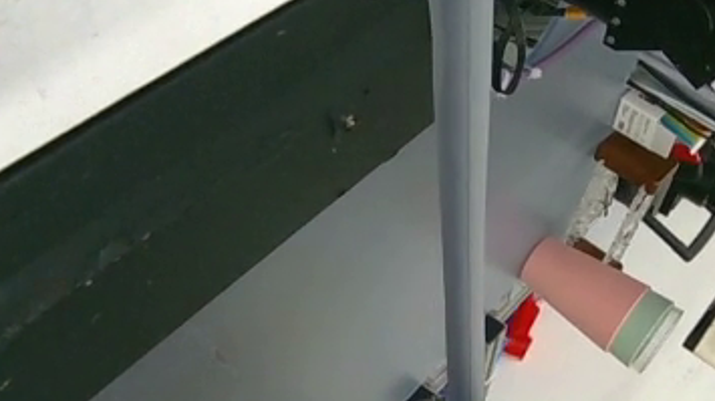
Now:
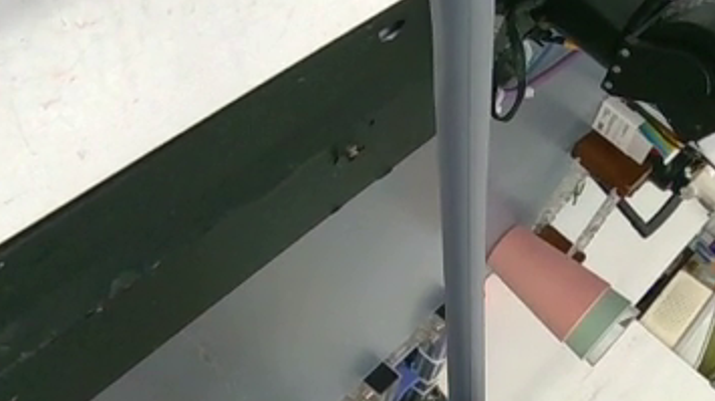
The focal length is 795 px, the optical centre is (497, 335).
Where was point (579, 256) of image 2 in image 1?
[614, 264]
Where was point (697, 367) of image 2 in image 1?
out of view
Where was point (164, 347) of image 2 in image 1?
[171, 340]
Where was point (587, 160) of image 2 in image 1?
[611, 161]
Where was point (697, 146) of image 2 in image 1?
[713, 88]
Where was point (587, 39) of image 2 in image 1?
out of view
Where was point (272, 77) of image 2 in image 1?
[248, 25]
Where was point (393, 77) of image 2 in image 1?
[384, 41]
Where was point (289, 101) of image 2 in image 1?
[270, 56]
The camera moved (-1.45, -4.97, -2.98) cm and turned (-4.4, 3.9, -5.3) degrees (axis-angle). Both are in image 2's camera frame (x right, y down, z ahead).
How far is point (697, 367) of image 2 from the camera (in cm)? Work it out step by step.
Match in image 1: out of view, so can't triangulate
Estimated depth ≈ 279.3 cm
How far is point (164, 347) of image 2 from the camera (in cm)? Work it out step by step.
Match in image 1: (171, 340)
Lens distortion: small
Without the rotation = (171, 340) rotated by (4.4, -3.9, 5.3) degrees = (108, 244)
Disparity in y = 244 - 347 = -103 px
Pixels from centre = 244 - 335 = -91 px
Depth = (focal length × move down - pixels from centre × move ahead) / disparity = (795 × (-4.97) - (-91) × (-2.98)) / (-103) = (-3951.15 - 271.18) / (-103) = -4222.33 / (-103) = 41.0 cm
